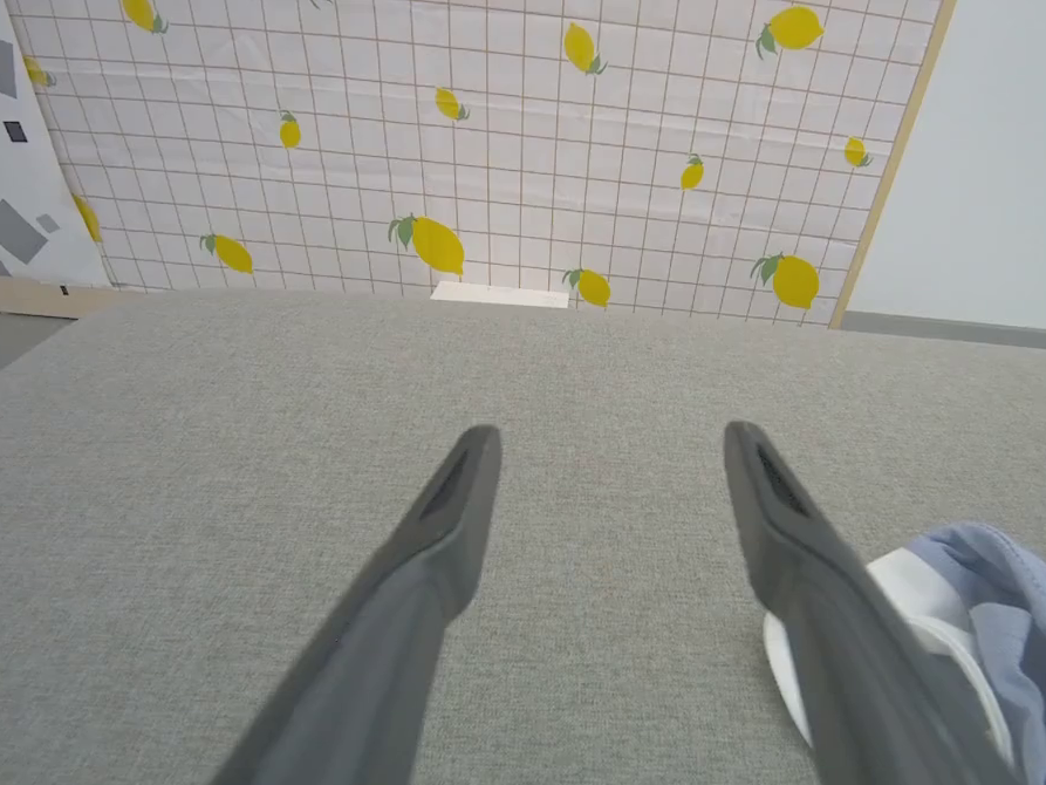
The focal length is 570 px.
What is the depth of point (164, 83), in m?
0.775
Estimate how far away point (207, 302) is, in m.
0.420
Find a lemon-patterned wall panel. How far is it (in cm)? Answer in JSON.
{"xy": [490, 151], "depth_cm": 83.1}
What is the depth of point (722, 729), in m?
0.193
